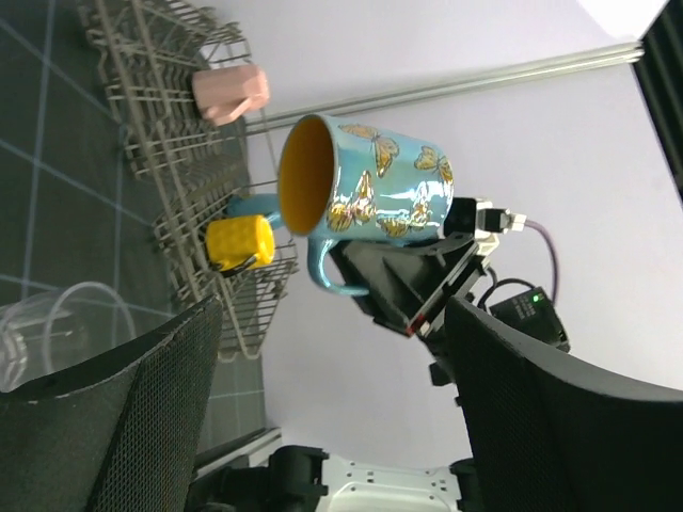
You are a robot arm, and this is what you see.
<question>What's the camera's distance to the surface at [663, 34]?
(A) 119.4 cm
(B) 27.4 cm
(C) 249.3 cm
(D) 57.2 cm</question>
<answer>(C) 249.3 cm</answer>
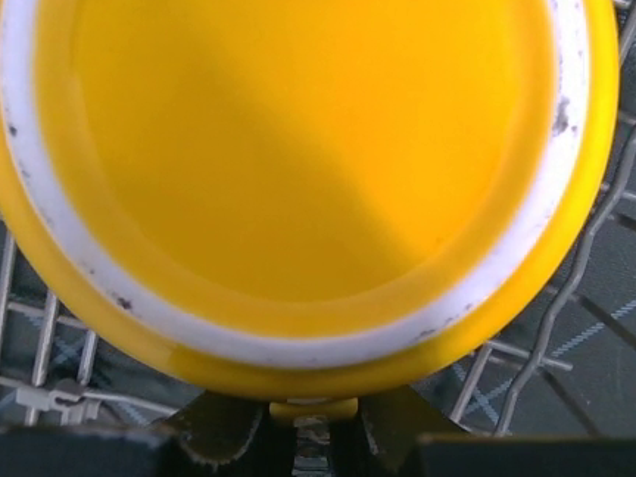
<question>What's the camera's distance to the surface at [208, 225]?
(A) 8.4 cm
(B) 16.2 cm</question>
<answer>(A) 8.4 cm</answer>
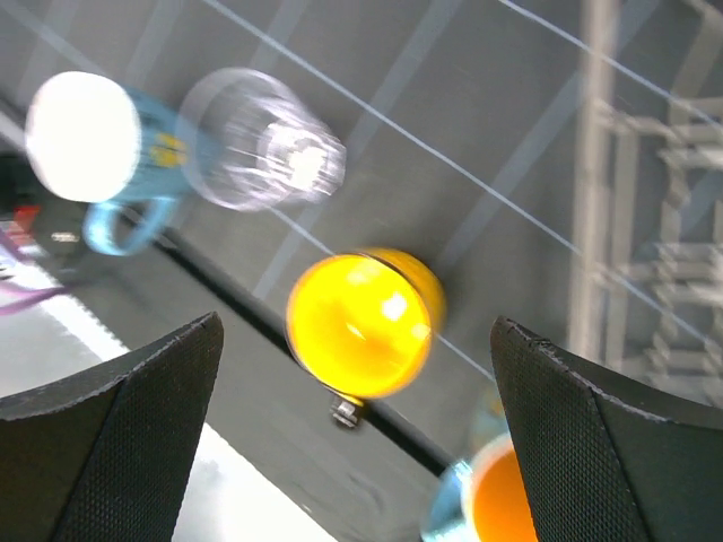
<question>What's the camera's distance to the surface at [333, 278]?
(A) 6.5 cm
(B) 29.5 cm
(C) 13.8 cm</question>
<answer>(B) 29.5 cm</answer>
